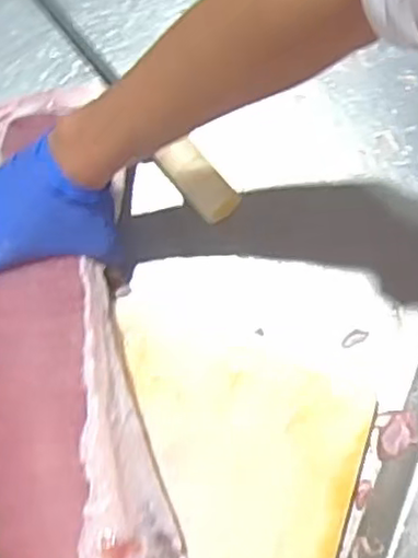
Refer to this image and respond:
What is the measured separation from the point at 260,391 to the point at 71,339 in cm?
14.8

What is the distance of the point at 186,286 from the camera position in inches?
24.26

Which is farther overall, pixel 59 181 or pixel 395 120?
pixel 395 120

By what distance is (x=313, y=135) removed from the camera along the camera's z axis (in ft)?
2.093

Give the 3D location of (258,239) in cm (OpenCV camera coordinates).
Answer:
(4.3, -3.5, 62.1)

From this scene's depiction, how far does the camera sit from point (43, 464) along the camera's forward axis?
0.532 m

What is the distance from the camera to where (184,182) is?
0.611 m

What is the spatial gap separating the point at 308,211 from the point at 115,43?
0.250m

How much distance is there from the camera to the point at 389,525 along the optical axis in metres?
0.544

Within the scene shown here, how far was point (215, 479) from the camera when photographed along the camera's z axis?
561mm

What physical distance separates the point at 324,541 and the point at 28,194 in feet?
1.085

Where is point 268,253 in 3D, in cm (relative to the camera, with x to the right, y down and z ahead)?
(5.2, -2.3, 62.0)

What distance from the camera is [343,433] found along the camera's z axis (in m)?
0.548

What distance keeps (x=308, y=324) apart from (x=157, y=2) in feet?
1.146

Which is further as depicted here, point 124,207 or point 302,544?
point 124,207

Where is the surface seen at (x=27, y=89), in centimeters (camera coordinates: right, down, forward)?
(-17.3, -18.3, 68.9)

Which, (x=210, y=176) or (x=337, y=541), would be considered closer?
(x=337, y=541)

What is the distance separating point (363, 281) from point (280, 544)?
215 millimetres

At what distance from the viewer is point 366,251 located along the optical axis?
61.4cm

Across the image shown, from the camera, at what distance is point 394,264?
0.609 meters

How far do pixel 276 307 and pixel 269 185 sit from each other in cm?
10.8
